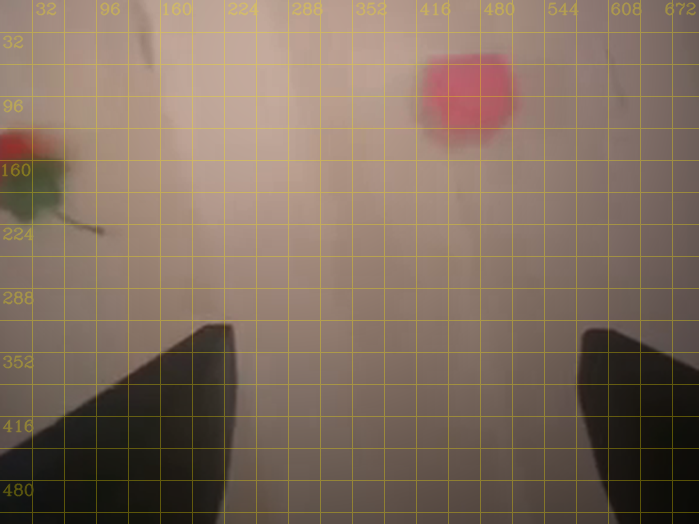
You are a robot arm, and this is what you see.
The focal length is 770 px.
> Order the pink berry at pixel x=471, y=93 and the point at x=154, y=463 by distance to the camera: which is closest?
The point at x=154, y=463.
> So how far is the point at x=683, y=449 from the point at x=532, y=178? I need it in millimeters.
Approximately 210mm.
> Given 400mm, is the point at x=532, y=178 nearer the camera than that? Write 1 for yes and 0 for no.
1
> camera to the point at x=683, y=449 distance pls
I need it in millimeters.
Approximately 80mm.
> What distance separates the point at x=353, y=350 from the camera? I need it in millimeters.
Approximately 288mm.
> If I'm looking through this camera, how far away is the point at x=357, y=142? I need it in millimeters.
Approximately 284mm.
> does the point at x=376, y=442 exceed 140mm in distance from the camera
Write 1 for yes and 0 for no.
1
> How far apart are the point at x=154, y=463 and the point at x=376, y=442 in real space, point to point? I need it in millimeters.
Approximately 225mm.
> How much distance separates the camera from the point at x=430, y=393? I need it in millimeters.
Approximately 287mm.
